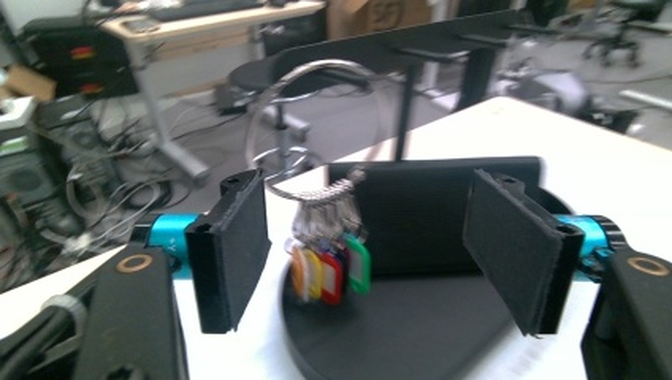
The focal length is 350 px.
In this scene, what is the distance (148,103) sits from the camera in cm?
151.5

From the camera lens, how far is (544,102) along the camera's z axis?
1714 millimetres

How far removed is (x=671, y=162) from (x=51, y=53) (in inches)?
107.14

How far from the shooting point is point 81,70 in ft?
6.88

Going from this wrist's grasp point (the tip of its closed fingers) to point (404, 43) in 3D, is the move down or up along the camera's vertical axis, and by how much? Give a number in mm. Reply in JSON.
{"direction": "up", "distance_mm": 103}

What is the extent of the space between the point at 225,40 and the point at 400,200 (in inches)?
66.07

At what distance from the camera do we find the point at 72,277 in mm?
317

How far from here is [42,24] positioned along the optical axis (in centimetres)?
197.8

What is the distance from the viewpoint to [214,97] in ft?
7.13

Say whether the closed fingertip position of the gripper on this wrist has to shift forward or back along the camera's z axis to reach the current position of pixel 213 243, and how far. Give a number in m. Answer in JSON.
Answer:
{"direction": "back", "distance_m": 0.044}

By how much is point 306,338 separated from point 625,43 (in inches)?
146.01

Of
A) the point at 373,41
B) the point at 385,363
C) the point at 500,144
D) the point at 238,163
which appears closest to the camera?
the point at 373,41

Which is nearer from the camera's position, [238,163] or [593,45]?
[238,163]

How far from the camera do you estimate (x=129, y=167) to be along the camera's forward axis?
1618 mm

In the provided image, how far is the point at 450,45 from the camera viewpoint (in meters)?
0.25

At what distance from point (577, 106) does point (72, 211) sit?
225.4 cm

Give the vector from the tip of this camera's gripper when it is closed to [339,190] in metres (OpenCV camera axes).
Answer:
(-0.007, -0.007, 0.132)

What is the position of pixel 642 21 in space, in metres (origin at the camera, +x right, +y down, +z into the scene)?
(3.099, -1.707, 3.463)

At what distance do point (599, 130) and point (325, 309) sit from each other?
532 mm

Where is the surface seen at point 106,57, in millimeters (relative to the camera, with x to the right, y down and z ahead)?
(-1432, -827, 2132)

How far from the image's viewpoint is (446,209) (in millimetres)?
293

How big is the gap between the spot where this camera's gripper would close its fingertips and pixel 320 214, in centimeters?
13.2

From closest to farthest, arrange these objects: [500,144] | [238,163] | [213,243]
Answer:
1. [213,243]
2. [500,144]
3. [238,163]

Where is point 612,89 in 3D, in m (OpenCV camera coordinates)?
(1.884, -0.686, 2.324)

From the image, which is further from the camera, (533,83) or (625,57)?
(625,57)

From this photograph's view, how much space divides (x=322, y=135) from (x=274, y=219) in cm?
154.8

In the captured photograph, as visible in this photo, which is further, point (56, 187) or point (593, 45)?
point (593, 45)
